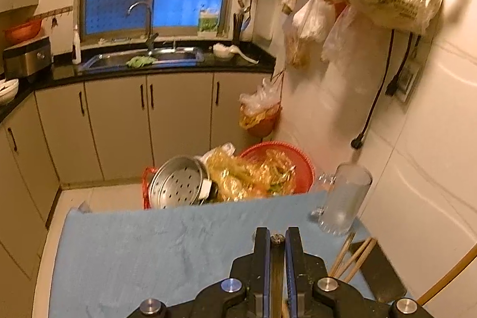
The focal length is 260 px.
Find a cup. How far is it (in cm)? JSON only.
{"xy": [349, 184], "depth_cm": 48.6}
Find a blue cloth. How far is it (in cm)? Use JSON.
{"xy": [116, 260], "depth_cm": 40.3}
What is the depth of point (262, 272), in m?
0.090
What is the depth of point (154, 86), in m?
1.219
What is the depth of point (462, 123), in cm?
43.2
